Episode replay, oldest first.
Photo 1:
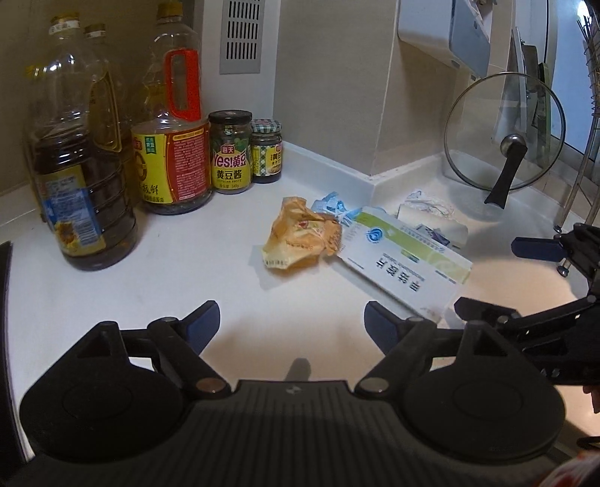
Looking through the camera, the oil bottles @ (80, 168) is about 20 centimeters away.
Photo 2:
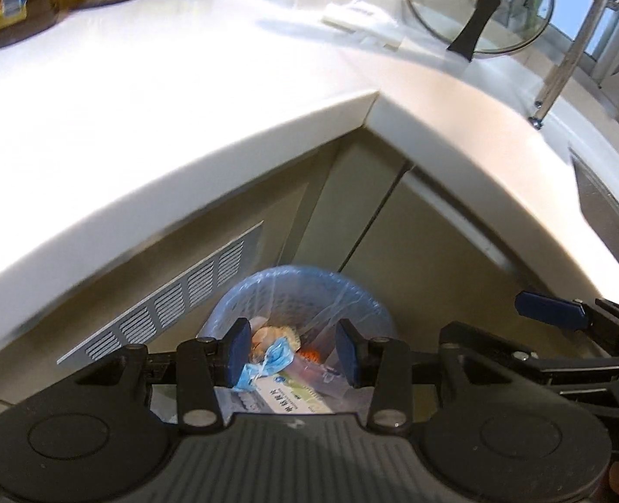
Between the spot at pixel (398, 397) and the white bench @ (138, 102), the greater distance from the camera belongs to the white bench @ (138, 102).
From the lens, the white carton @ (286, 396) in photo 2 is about 39 centimeters away.
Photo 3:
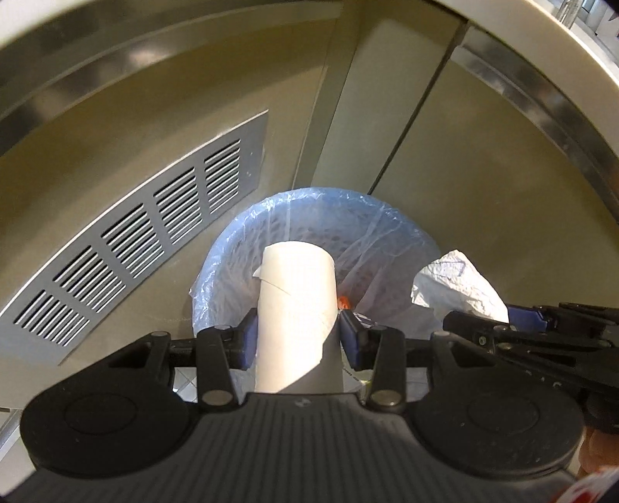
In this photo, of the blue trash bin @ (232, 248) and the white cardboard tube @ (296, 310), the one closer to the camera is the white cardboard tube.
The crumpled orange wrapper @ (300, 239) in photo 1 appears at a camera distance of 26 centimeters.
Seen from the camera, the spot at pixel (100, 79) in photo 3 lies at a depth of 7 centimeters.
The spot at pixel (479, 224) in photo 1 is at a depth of 44 centimeters.
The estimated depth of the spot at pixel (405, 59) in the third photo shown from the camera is 18 centimeters.
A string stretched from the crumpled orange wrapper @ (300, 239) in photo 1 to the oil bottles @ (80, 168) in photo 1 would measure 23 centimeters.
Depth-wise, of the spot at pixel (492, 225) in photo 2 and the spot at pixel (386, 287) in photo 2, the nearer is the spot at pixel (492, 225) in photo 2.
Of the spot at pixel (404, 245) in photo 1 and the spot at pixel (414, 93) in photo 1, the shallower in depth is the spot at pixel (404, 245) in photo 1.
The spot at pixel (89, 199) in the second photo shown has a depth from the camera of 11 centimeters.
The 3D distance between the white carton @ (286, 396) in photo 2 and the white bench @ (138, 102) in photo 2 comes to 37 centimeters.
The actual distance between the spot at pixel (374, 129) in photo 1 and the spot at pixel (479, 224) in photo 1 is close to 28 centimeters.
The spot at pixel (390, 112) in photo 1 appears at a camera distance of 34 centimeters.
